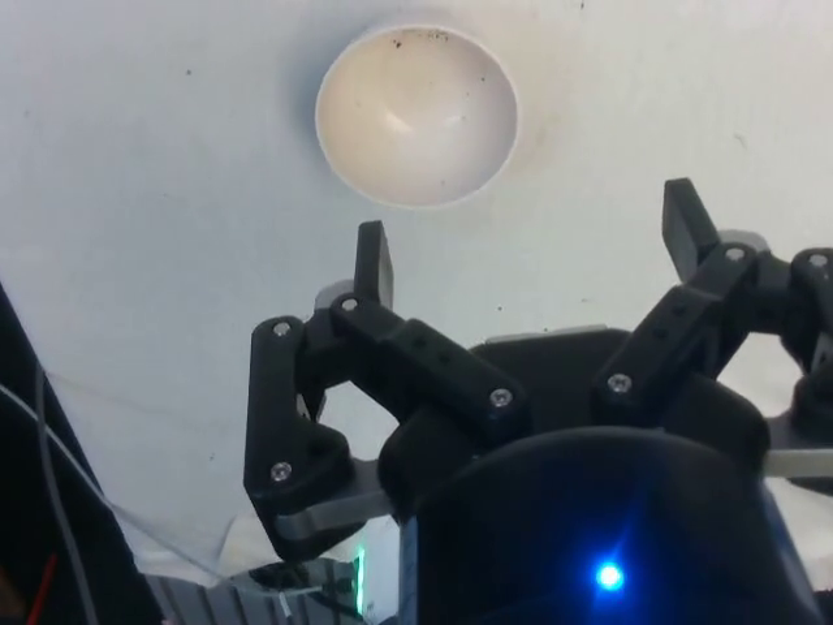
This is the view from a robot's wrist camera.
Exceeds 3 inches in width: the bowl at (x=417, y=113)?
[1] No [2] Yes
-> [2] Yes
